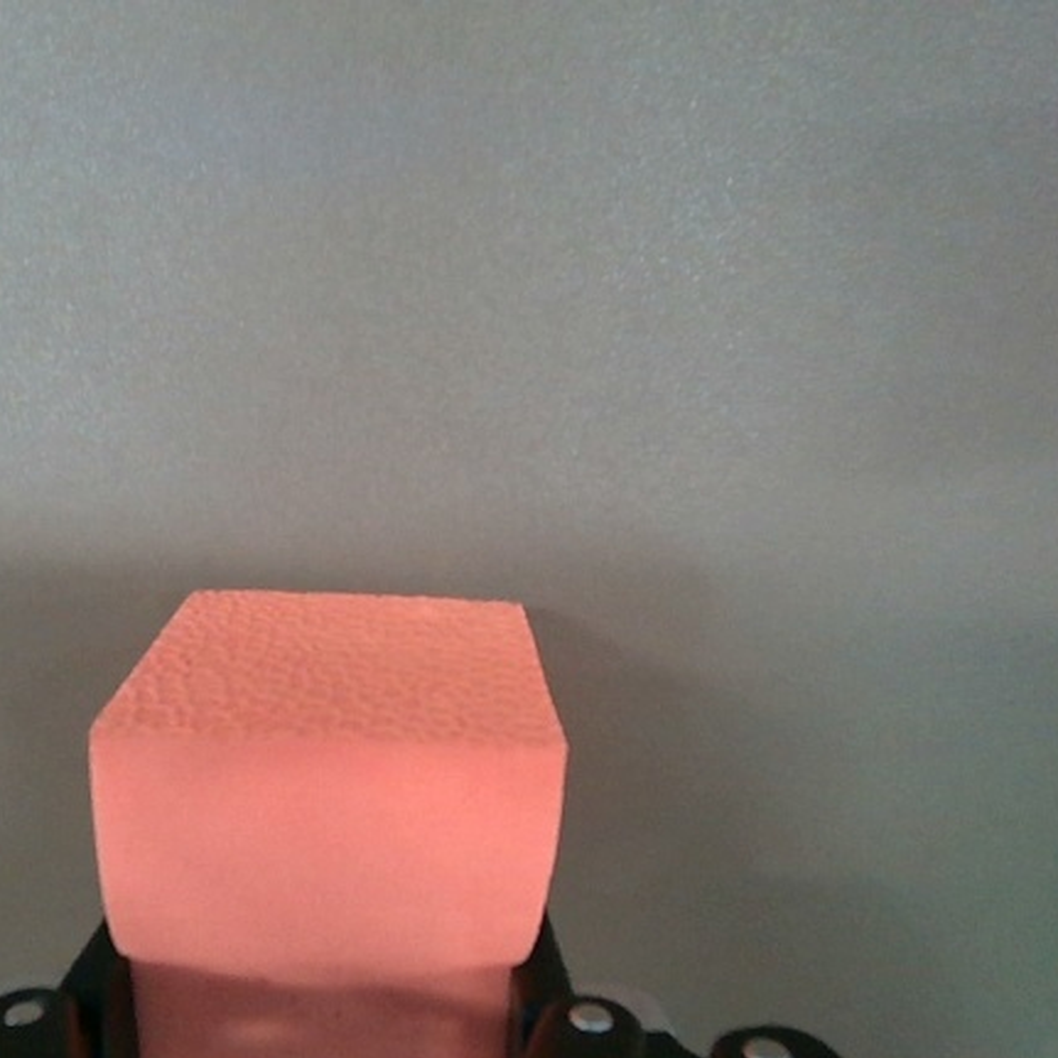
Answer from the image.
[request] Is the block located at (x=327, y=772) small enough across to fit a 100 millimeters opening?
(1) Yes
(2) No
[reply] 1
